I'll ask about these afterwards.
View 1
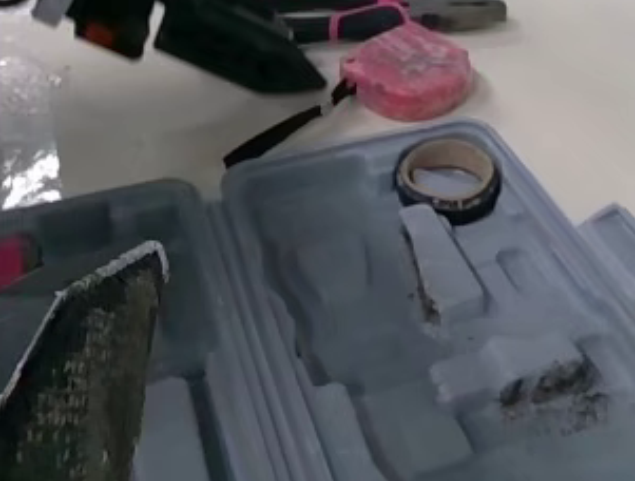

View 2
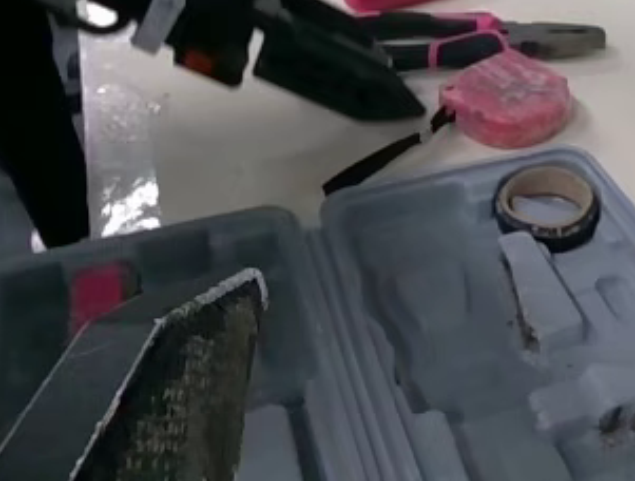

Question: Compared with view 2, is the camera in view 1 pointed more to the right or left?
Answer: Right

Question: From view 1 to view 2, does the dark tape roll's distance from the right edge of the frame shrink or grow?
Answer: Shrink

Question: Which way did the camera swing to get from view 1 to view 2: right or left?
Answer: Left

